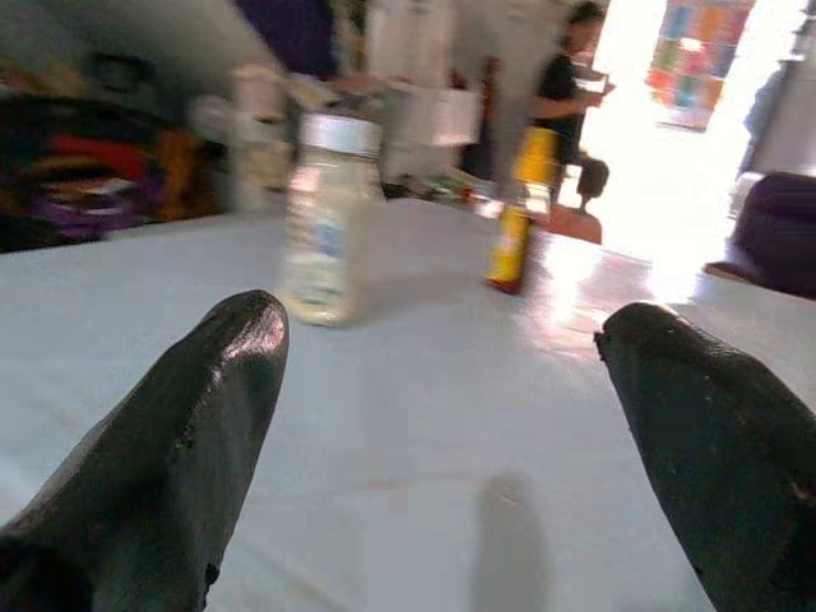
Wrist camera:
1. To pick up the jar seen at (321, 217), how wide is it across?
Around 5.3 cm
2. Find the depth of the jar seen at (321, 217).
Around 33.8 cm
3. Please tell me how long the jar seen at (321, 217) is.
Around 14.0 cm
